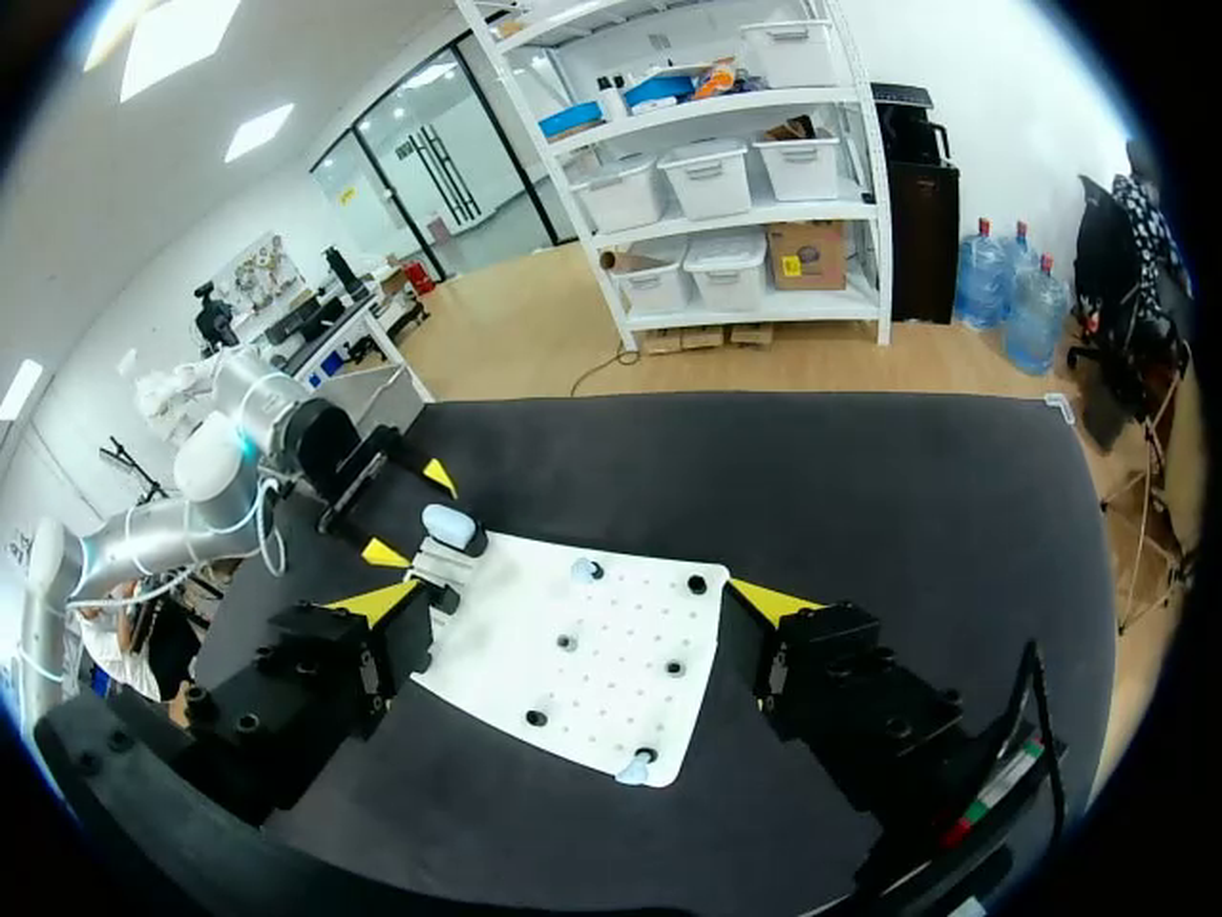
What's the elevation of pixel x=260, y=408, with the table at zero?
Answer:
approximately 207 millimeters
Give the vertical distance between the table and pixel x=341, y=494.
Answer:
approximately 103 millimeters
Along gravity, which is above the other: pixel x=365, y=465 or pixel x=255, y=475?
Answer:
pixel x=255, y=475
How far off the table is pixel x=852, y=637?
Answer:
approximately 190 millimeters
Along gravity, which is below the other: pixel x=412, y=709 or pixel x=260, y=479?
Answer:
pixel x=412, y=709
